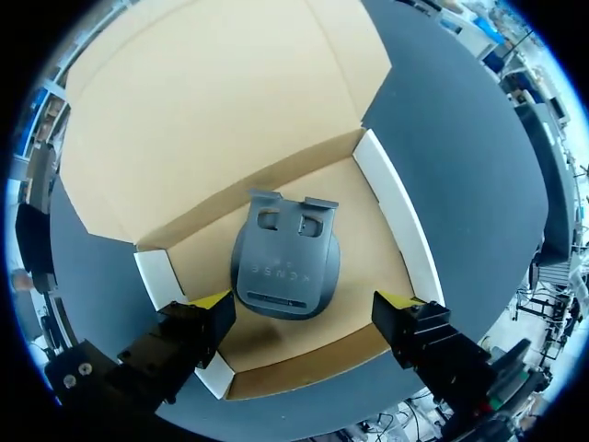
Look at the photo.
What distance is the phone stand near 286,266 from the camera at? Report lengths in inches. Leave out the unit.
5

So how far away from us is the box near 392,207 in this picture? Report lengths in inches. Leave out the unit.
5

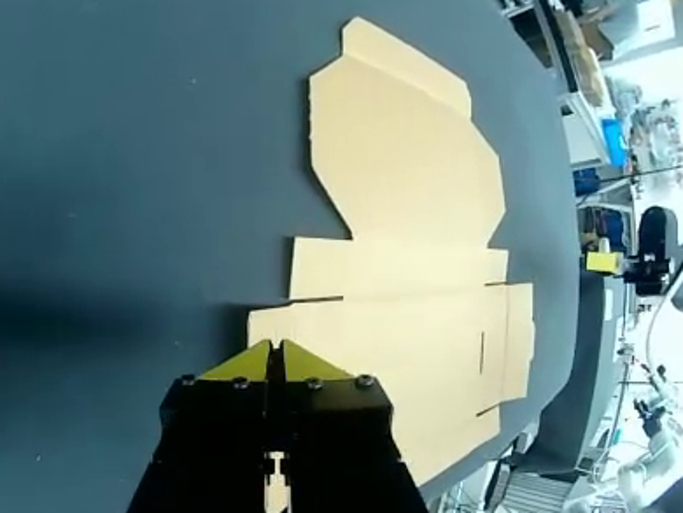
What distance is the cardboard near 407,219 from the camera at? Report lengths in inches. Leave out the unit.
11

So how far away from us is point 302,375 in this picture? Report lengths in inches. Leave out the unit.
4

